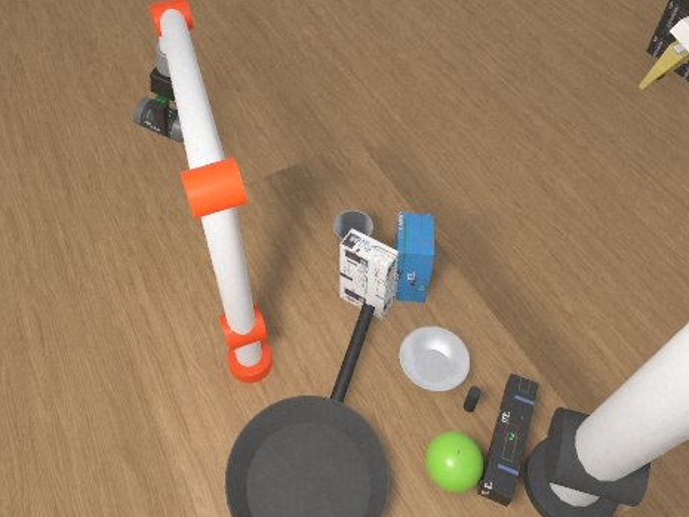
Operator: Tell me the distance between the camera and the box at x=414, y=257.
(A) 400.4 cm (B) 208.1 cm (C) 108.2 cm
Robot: C
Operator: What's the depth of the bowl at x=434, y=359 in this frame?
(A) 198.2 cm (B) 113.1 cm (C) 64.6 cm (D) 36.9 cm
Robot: B
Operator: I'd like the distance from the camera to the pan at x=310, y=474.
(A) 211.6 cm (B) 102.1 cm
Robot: B
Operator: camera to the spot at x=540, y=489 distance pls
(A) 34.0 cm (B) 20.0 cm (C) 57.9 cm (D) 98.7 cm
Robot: D
